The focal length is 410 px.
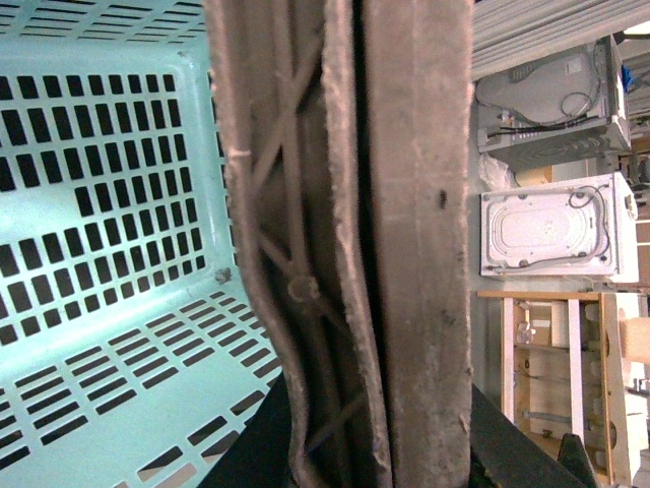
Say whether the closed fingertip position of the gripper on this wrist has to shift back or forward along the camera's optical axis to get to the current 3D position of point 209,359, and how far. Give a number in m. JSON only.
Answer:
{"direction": "forward", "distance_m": 0.187}

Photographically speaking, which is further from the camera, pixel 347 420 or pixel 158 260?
pixel 158 260

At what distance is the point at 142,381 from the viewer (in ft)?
0.89

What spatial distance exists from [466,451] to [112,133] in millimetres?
306

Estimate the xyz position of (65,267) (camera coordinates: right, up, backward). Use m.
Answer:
(-0.185, -0.014, -0.286)

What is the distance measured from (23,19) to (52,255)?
0.14m

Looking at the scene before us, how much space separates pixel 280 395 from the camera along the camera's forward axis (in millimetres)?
83

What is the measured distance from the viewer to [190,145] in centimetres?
33.1

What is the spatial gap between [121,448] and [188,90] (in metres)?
0.25

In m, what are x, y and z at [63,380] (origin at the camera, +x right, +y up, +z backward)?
(-0.177, -0.089, -0.272)

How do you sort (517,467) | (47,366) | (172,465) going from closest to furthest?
(517,467), (172,465), (47,366)

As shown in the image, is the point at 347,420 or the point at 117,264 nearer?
the point at 347,420

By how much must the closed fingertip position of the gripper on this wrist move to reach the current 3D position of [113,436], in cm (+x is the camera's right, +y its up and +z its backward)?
(-13.2, -8.8, -13.2)

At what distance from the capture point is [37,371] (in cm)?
27.9

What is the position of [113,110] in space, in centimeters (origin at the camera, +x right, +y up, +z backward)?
(-15.0, 9.8, -28.5)

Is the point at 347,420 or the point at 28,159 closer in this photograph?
the point at 347,420

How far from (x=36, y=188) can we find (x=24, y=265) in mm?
52

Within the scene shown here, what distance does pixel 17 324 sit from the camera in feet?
0.90

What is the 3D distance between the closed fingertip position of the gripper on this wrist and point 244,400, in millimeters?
181

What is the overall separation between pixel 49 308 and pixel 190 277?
108mm

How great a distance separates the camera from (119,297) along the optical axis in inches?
12.57

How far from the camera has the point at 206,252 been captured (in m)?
0.37

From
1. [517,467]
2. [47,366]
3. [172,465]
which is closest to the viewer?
[517,467]

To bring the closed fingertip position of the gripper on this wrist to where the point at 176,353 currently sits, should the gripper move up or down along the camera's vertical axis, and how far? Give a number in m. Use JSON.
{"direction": "down", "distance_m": 0.055}

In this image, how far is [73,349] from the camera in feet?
0.98

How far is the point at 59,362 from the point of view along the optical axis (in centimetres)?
28.8
